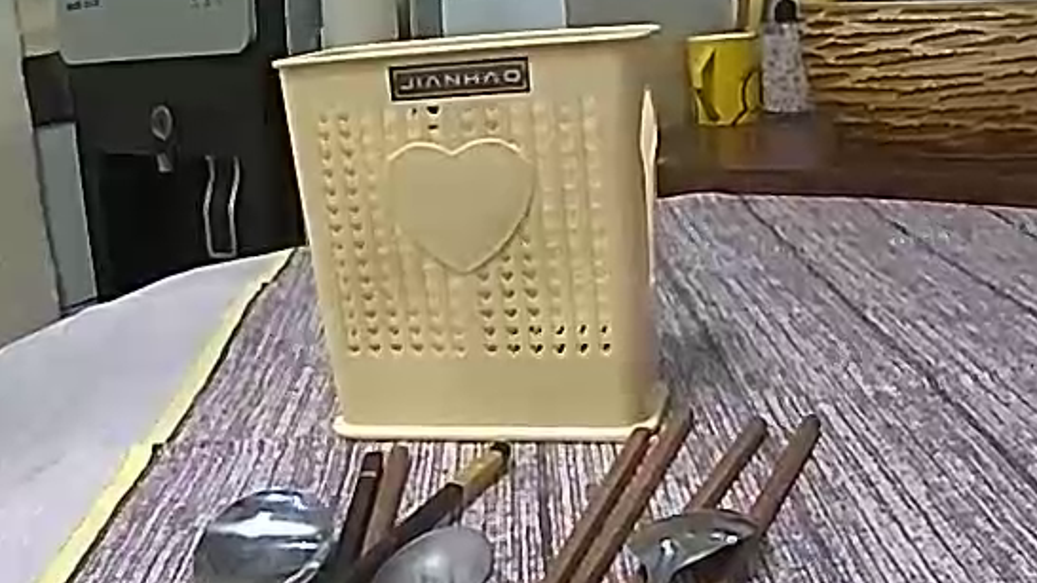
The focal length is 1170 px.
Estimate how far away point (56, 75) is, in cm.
117.3
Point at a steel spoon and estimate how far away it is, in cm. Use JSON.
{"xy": [432, 570], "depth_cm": 33.6}
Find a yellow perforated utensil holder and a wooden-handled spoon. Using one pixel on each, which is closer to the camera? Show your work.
Yellow perforated utensil holder: pixel (485, 259), depth ≈ 43.4 cm
Wooden-handled spoon: pixel (249, 559), depth ≈ 33.3 cm
Compare the depths: 33.3 < 43.4
Closer to the camera: wooden-handled spoon
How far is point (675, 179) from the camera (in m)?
1.089
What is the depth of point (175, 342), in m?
0.607
